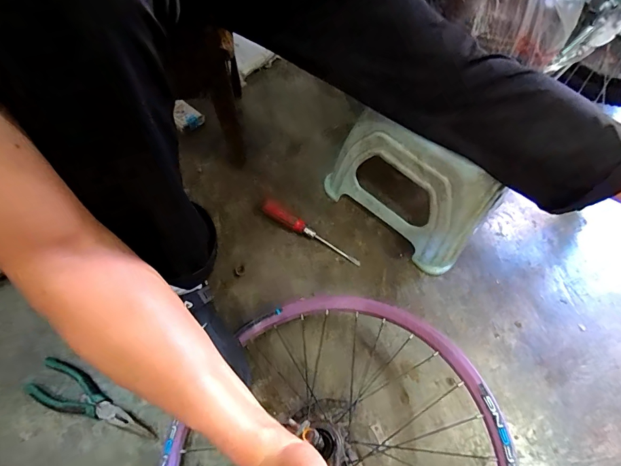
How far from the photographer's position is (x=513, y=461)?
402 millimetres

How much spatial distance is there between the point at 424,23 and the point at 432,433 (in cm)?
55.5

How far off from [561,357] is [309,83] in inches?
28.72

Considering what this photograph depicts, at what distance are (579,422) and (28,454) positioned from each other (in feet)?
2.55

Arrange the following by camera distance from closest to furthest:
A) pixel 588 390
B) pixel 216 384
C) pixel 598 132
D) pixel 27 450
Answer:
1. pixel 216 384
2. pixel 598 132
3. pixel 27 450
4. pixel 588 390

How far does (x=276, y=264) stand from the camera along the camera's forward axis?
25.70 inches

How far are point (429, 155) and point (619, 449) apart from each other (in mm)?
510

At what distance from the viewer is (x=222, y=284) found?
634mm

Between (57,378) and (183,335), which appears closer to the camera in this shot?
(183,335)

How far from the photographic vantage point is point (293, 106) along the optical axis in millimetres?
836

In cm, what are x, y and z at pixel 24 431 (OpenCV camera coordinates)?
(-38.7, 26.9, 51.3)

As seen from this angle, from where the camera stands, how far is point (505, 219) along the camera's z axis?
737 millimetres

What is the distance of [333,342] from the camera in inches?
23.74

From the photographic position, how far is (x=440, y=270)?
0.66 m

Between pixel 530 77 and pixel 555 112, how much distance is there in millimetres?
53

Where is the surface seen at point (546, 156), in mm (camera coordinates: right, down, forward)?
(295, -95, 472)

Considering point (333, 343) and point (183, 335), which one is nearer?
point (183, 335)

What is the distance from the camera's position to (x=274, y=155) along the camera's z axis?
78.3 centimetres

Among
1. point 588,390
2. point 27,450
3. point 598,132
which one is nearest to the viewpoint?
point 598,132

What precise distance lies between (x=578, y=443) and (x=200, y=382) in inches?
22.40

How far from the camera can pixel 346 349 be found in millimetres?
598

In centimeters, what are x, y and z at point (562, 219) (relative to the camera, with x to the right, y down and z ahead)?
(50.3, -2.8, 75.6)

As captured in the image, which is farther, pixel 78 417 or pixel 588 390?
pixel 588 390
